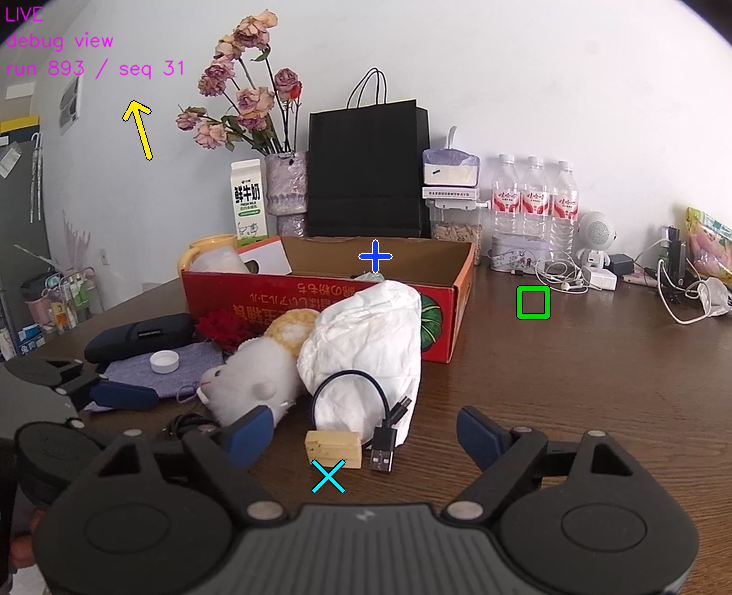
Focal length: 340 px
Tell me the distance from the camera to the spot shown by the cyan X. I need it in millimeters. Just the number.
187
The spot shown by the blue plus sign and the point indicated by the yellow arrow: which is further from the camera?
point indicated by the yellow arrow
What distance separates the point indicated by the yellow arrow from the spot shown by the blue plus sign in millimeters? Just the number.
1323
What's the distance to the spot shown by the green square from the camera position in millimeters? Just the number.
435
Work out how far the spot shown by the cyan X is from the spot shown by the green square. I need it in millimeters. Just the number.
377
